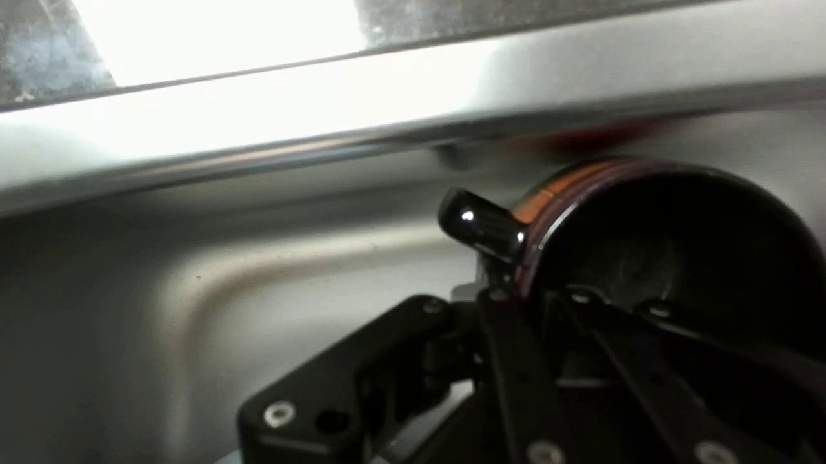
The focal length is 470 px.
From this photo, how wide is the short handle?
about 0.016 metres
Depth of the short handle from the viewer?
about 0.148 metres
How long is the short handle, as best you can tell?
about 0.028 metres
